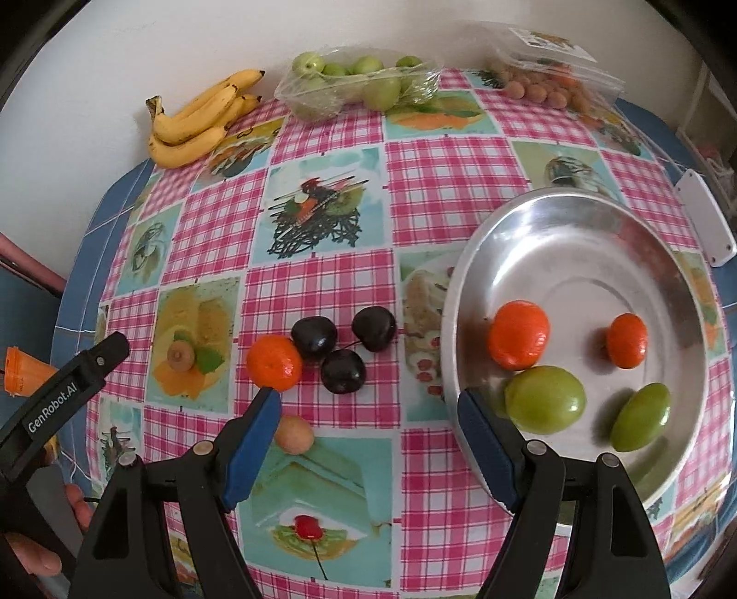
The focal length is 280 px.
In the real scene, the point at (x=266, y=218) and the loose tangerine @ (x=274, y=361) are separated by 0.143 m, point to point.
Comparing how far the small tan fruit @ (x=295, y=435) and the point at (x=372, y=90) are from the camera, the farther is the point at (x=372, y=90).
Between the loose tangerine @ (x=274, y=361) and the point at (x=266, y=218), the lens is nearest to the loose tangerine @ (x=274, y=361).
